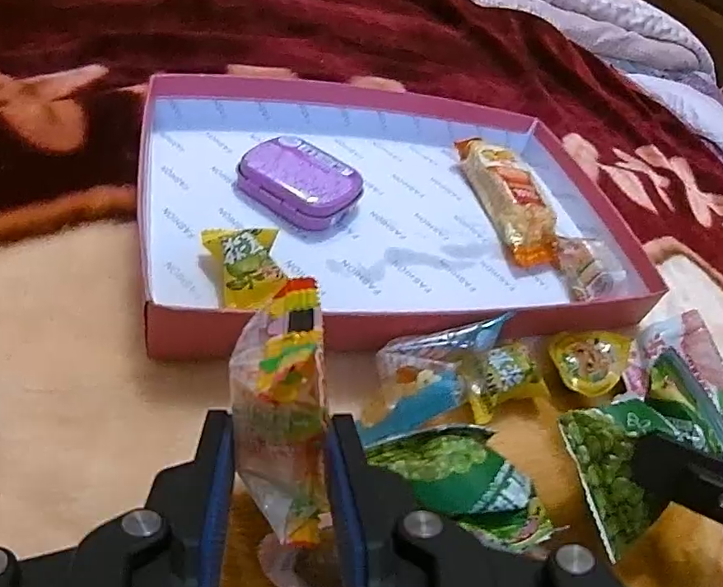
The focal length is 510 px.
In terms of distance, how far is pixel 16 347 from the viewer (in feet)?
0.52

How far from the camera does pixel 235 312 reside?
16.0 centimetres

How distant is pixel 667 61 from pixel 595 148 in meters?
1.05

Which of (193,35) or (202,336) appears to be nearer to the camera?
(202,336)

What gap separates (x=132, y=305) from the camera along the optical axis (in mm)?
187

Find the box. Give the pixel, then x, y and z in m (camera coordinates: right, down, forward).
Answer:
[163, 195], at (-0.095, -0.048, 0.229)

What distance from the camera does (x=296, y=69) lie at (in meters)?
0.38

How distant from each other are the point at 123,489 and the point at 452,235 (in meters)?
0.21

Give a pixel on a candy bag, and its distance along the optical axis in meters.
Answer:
(283,393), 0.109 meters

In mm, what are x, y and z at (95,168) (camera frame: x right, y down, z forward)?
(-137, -67, 233)

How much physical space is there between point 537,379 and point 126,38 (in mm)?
390

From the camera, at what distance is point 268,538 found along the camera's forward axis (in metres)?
0.14

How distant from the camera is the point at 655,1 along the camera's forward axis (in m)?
1.60

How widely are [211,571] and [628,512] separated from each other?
5.65 inches

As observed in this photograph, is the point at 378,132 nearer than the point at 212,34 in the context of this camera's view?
Yes

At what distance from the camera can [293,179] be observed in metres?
0.24

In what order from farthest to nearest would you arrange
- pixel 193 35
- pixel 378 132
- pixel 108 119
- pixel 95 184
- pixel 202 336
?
pixel 193 35
pixel 378 132
pixel 108 119
pixel 95 184
pixel 202 336

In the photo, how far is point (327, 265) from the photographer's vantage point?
0.23 meters

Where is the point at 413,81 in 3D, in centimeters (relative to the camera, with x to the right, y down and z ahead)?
(5.6, -20.1, 45.4)
